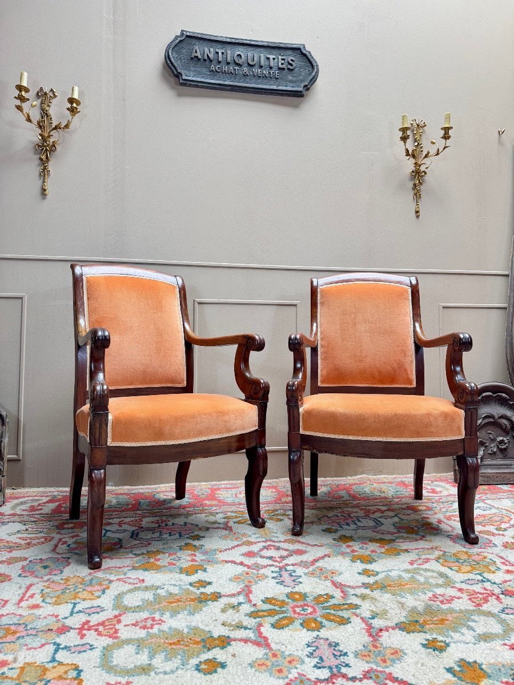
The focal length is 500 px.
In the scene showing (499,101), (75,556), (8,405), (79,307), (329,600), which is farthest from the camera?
(499,101)

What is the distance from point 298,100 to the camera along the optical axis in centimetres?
282

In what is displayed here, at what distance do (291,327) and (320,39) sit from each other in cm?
165

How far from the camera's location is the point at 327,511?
85.1 inches

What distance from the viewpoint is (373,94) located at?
2896mm

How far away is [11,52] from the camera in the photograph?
100 inches

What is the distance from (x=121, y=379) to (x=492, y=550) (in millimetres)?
1515

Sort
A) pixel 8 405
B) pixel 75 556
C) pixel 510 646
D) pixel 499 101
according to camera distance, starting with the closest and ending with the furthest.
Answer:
pixel 510 646
pixel 75 556
pixel 8 405
pixel 499 101

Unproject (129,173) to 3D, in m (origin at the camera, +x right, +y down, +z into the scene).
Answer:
(-0.67, -0.89, 2.64)

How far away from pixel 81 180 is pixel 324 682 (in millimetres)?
2434

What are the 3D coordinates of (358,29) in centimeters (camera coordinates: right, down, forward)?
(59, -180, 289)

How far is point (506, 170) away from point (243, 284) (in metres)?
1.74

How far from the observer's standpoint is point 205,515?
210 centimetres

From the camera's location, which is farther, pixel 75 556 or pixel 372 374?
pixel 372 374

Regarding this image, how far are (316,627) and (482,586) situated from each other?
558 mm

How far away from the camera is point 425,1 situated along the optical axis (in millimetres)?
2961

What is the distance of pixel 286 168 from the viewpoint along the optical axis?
2.81 m

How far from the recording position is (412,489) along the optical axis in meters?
2.55

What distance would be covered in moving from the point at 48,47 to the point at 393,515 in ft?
9.26

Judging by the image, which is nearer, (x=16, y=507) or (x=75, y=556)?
(x=75, y=556)

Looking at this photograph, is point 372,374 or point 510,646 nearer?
point 510,646

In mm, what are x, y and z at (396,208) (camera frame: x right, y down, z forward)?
(802, -772, 2896)

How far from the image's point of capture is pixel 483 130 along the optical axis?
9.80 feet
